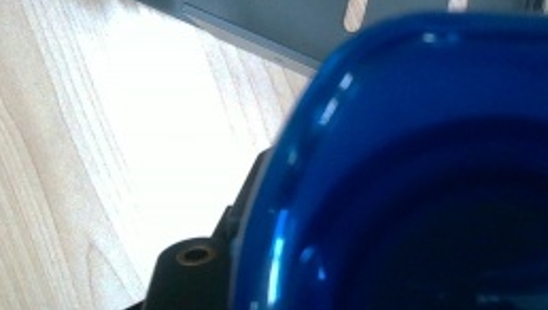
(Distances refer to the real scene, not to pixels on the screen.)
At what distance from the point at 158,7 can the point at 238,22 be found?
3.4 centimetres

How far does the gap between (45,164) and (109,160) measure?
27 mm

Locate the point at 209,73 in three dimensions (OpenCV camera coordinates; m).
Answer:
(-0.026, -0.034, 0.196)

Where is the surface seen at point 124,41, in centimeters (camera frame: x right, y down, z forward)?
(-6.1, -4.7, 20.1)

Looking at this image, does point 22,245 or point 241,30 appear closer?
point 241,30

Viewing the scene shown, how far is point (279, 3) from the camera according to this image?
0.19 m

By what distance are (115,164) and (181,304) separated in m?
0.14

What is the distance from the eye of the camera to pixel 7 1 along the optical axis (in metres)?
0.21

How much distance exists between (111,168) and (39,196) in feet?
0.11

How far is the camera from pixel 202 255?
0.08m

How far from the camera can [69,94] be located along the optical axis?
0.20m

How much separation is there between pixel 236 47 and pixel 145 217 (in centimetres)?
8.1

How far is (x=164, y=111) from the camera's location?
199 millimetres

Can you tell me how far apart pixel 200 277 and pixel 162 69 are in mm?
138

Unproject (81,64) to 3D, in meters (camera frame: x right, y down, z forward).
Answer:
(-0.078, -0.037, 0.204)

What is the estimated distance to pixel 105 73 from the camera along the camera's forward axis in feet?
0.67

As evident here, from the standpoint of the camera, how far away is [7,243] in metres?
0.21

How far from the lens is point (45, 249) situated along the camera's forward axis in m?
0.21

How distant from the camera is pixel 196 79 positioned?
0.20m
